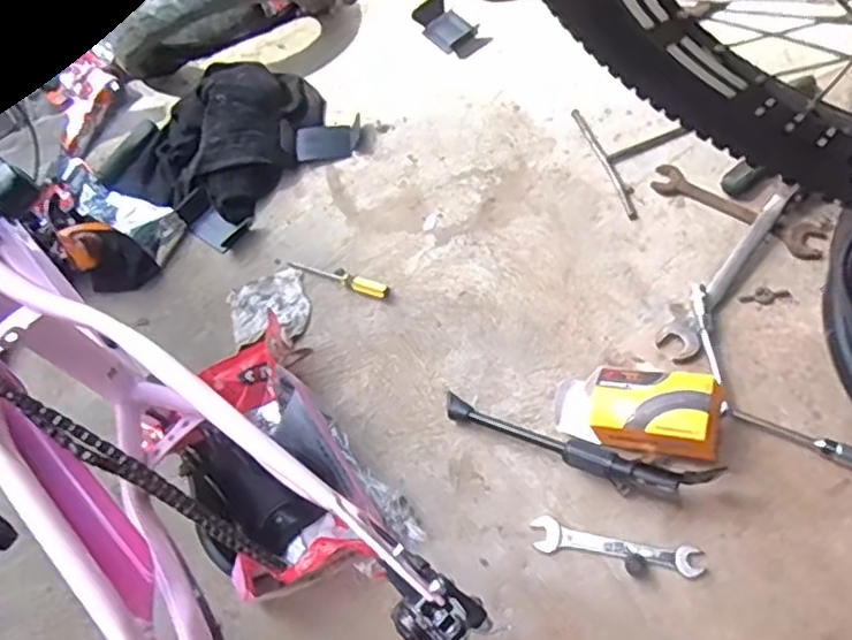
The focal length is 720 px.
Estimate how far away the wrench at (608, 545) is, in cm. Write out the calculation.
Edge pixels: (543, 534), (707, 568)
Actual span parallel to the image plane ≈ 15.5 cm
Span in the image = √((707 - 543)² + (568 - 534)²) = 167 px
Depth = focal length × actual span / span in the image = 720 × 15.5 / 167 = 66.8 cm
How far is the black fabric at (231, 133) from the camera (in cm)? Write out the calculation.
Edge pixels: (291, 73), (169, 205)
Actual span parallel to the image plane ≈ 25.8 cm
Span in the image = √((291 - 169)² + (205 - 73)²) = 180 px
Depth = focal length × actual span / span in the image = 720 × 25.8 / 180 = 103.2 cm
